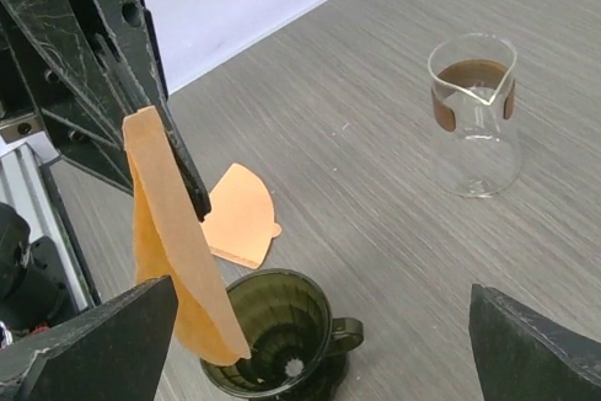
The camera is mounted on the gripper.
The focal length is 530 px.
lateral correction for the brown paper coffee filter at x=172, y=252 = Left.
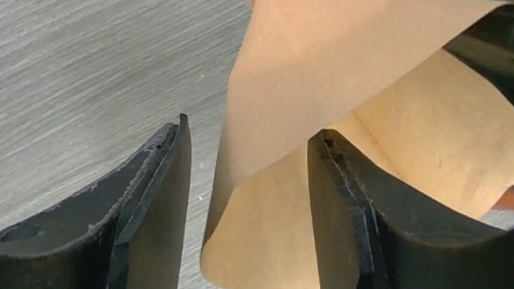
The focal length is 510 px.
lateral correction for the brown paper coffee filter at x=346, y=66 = Right.
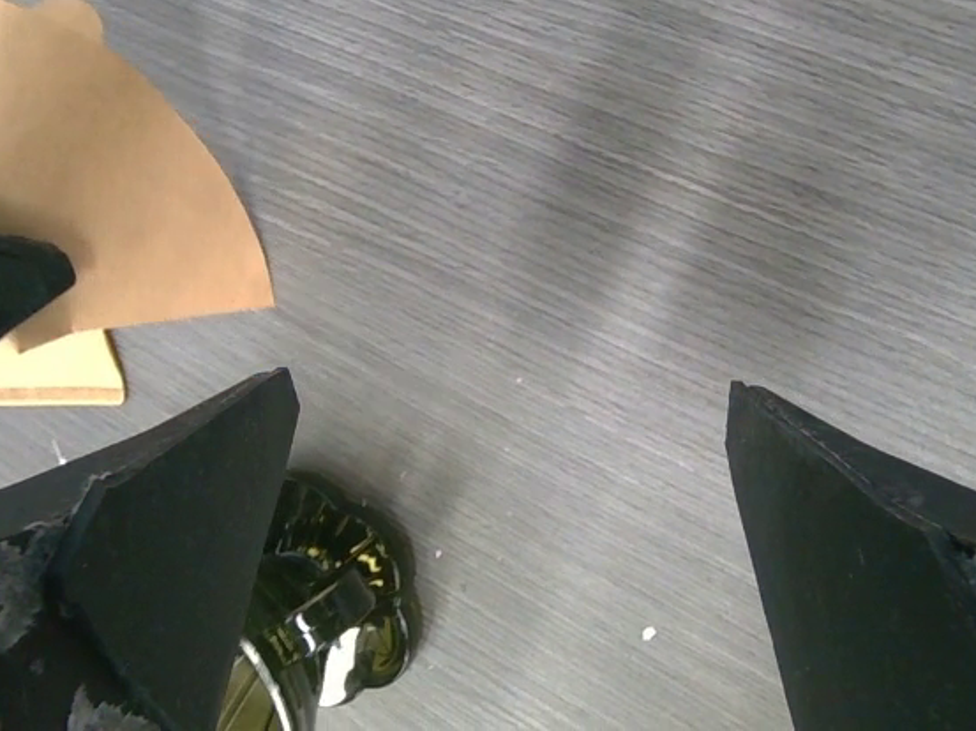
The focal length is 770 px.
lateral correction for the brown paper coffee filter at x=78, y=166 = Left.
